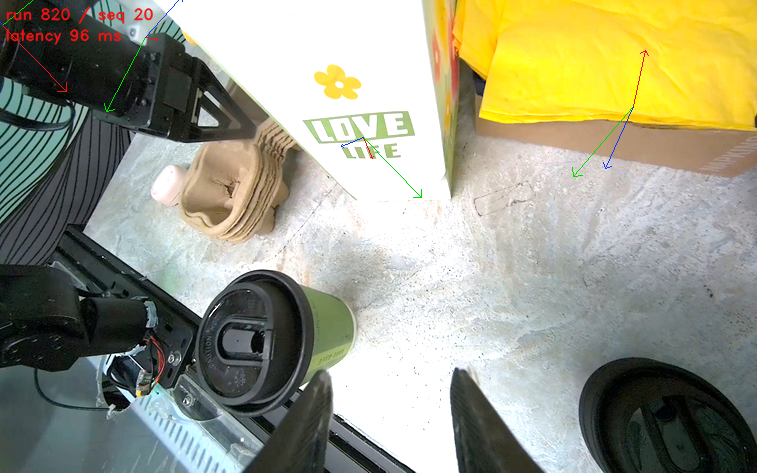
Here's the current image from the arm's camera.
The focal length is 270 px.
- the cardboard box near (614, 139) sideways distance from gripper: Right by 7.6 inches.
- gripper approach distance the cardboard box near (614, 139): 6.8 inches.
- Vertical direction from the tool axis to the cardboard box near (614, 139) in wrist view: Up.
